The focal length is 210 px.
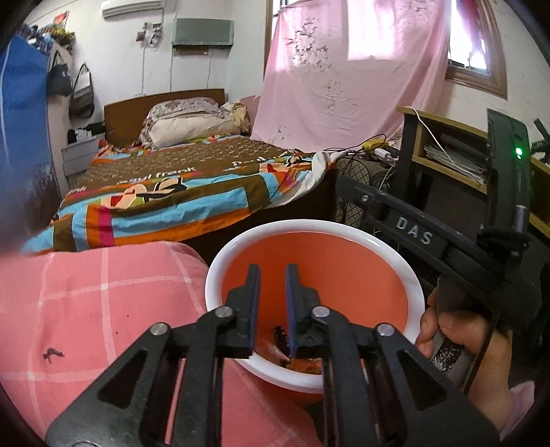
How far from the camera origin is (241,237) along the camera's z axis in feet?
0.994

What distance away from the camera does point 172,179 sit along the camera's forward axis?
74.4 cm

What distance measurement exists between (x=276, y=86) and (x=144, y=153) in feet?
3.736

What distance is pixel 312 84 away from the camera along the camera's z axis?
3.701ft

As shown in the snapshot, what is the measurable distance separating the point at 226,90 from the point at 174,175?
6.196 ft

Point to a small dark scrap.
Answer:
(53, 352)

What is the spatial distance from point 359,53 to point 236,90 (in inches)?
62.68

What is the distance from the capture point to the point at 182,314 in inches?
7.06

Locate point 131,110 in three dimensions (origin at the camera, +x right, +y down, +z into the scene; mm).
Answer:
(-1463, -1135, 1636)

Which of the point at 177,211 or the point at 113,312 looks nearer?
the point at 113,312

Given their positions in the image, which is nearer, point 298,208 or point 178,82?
point 298,208

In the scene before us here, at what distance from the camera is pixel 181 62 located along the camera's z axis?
5.721 feet

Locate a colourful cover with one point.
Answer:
(192,185)

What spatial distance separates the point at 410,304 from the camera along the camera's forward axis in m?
0.202

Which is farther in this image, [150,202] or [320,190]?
[320,190]

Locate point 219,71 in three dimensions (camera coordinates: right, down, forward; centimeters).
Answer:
(-61.0, -176.4, 201.7)

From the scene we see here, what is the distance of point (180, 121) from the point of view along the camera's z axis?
1.586 meters

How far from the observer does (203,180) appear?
74.5cm

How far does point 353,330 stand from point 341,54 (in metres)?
1.317
